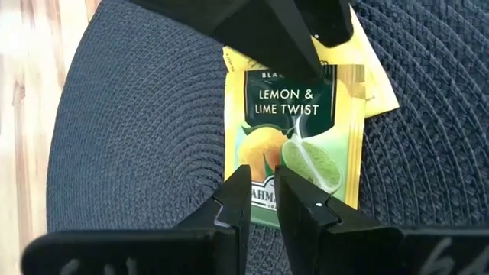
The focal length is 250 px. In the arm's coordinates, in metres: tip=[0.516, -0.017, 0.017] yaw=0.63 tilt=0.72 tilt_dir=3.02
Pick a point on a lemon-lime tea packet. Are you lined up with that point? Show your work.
Lemon-lime tea packet: at (294, 141)
Going straight down, the gripper lands at: (267, 178)
Gap right in the image ≈ 0.014 m
Gap up in the image ≈ 0.016 m
Image right, in the arm's axes = (cos(yaw), sin(yaw)) = (cos(0.63), sin(0.63)) = (0.808, 0.589)
Image up, in the arm's axes = (-sin(yaw), cos(yaw)) = (-0.589, 0.808)
Move = gap right * image right + gap up * image up = 0.014 * (0.808, 0.589) + 0.016 * (-0.589, 0.808) = (0.002, 0.021) m
Goal = tip + move = (0.516, -0.017) + (0.002, 0.021) = (0.518, 0.004) m
Length of the move = sqrt(0.002^2 + 0.021^2) = 0.021 m
Lined up (within 0.02 m)? 0.021 >= 0.02, so no
